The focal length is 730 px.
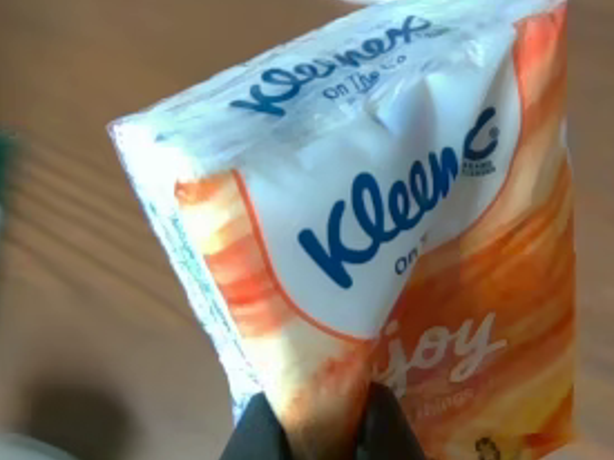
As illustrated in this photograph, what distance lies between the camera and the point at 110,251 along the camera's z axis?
1.329 feet

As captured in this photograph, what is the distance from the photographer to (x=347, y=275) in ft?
0.278

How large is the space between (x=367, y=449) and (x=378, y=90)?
0.040m

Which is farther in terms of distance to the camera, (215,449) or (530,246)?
(215,449)

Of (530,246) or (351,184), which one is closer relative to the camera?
(351,184)

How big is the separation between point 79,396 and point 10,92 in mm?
193

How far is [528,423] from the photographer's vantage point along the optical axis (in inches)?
4.56

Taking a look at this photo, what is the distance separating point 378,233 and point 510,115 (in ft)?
0.081

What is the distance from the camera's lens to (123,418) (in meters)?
0.387

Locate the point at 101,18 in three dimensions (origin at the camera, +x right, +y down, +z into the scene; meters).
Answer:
(-0.124, -0.128, 0.432)

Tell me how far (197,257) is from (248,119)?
0.017 metres

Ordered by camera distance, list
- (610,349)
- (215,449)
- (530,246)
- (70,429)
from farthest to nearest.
(70,429), (215,449), (610,349), (530,246)

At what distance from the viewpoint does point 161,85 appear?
41.0 centimetres

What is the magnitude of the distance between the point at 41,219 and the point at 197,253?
1.220 feet

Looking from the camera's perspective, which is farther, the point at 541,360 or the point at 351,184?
the point at 541,360

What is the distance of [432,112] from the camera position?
0.088 metres

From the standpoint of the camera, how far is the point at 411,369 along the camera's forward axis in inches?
4.06

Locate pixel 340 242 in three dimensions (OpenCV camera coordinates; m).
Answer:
(0.004, 0.001, 0.083)

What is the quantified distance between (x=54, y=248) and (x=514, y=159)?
1.200 ft

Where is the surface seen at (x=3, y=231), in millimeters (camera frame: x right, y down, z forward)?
(-181, 0, 433)

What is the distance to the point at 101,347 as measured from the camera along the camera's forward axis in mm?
398

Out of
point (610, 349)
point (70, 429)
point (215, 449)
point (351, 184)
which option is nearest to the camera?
point (351, 184)

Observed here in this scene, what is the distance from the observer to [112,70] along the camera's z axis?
0.424 meters
